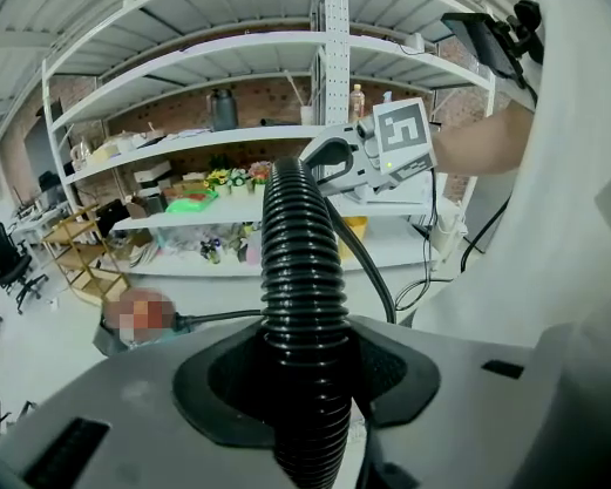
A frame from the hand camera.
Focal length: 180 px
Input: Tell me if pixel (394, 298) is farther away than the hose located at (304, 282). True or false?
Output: True
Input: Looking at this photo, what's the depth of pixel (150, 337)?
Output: About 590 mm
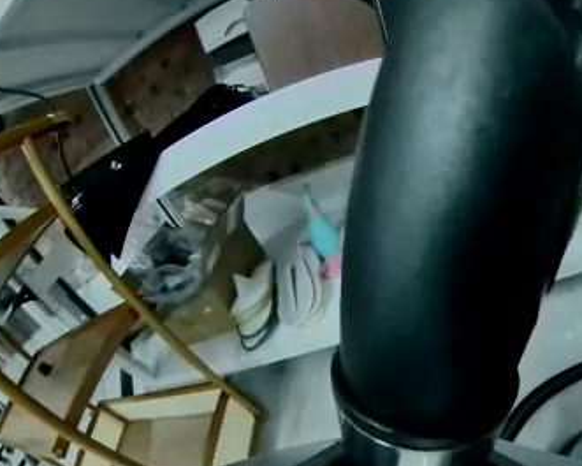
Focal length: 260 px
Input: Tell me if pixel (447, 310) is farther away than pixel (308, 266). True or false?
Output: False
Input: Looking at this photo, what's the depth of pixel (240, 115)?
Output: About 383 mm
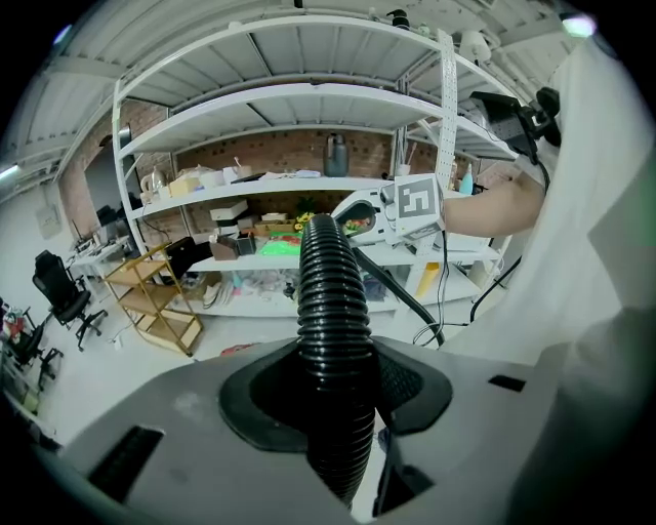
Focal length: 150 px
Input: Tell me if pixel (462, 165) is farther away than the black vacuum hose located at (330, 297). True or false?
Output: True
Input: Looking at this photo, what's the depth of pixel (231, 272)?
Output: About 1339 mm
